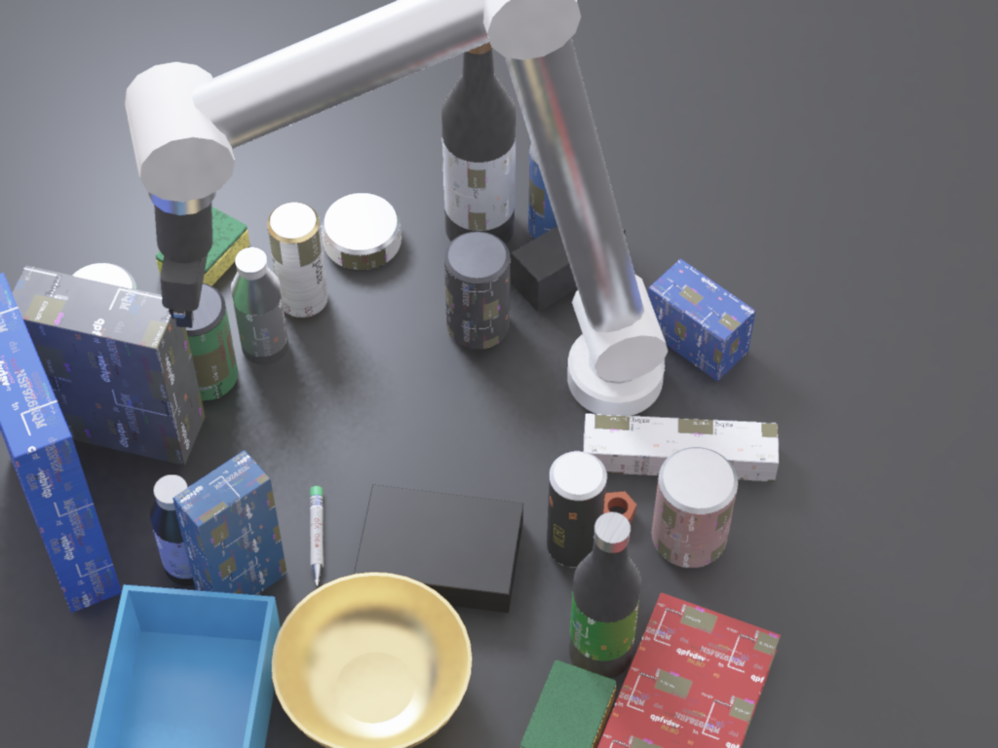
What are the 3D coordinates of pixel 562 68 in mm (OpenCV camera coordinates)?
(52, -248, 1613)

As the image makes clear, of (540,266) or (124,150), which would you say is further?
(124,150)

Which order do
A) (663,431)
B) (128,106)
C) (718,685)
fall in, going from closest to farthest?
(128,106), (718,685), (663,431)

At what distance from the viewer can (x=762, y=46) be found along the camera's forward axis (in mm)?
2327

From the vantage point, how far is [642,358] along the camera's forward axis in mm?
1962

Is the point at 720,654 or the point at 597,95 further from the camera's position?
the point at 597,95

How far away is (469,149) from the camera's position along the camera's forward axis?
201.2 cm

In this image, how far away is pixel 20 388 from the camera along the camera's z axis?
5.618 ft

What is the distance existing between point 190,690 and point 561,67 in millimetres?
684

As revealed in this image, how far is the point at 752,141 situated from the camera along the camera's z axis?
224.3 cm

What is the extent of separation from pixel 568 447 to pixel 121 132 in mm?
653

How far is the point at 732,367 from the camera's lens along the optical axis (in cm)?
206.5

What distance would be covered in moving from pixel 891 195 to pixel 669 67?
30.5 cm

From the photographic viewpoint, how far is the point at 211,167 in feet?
5.136

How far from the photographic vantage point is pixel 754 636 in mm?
1853

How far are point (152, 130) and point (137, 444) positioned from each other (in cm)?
52.0

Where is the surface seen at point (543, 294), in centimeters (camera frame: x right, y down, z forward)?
(4.7, -8.3, 208.6)
